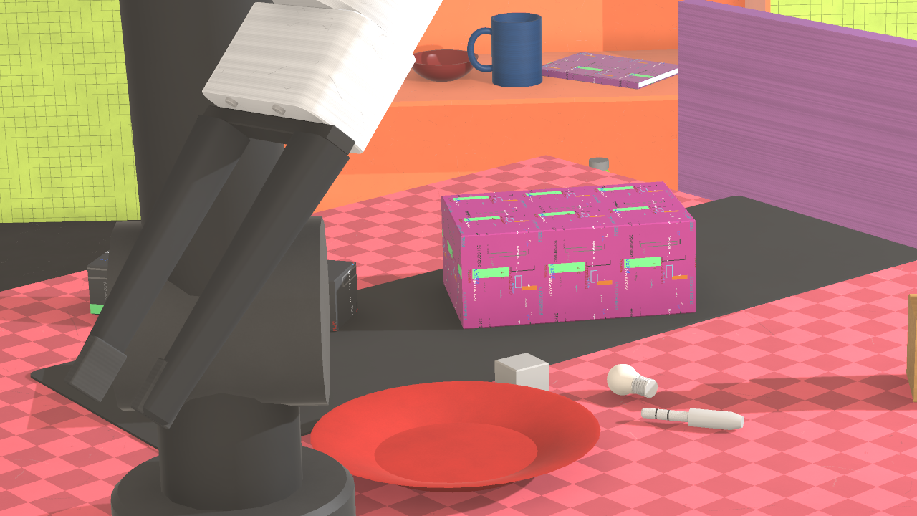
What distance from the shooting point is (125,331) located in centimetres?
90.4

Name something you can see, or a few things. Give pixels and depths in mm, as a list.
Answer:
- bulb (630, 382): 1537 mm
- box (568, 254): 1670 mm

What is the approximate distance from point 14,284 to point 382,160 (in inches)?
38.15

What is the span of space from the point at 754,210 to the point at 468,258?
35.1 cm

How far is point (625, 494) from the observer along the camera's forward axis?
140.0 cm

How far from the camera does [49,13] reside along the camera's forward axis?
4.752 meters

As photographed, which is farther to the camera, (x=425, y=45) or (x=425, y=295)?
(x=425, y=45)

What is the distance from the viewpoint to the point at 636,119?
3.820 meters

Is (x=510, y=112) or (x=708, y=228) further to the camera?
(x=510, y=112)

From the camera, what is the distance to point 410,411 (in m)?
1.507

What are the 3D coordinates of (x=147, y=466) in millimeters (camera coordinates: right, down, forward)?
(-172, 116, 1366)

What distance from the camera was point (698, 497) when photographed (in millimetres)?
1393

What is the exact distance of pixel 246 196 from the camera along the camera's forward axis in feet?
4.068

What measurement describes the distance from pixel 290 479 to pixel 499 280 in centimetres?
38.2

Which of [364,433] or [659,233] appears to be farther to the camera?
[659,233]

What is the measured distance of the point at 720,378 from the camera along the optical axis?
1.576 metres

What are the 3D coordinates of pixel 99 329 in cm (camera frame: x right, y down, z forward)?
(-13.1, 2.6, 90.0)

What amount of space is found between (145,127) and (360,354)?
436 mm
